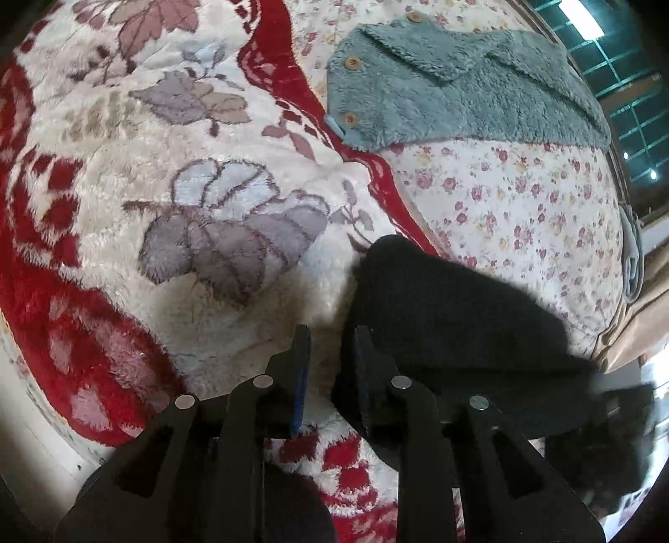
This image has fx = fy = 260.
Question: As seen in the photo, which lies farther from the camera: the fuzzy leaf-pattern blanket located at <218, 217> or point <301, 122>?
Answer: point <301, 122>

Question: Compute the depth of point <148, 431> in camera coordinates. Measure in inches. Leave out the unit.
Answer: 2.0

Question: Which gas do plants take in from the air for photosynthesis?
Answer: Carbon dioxide

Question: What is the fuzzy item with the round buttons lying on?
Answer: A white fabric with small pink flowers

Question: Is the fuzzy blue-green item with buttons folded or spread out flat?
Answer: It is folded.

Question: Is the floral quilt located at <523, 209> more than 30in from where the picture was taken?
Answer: No.

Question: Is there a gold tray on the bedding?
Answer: No, there is no gold tray on the bedding.

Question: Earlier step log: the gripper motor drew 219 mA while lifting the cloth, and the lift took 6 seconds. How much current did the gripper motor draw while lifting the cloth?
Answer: 219 mA

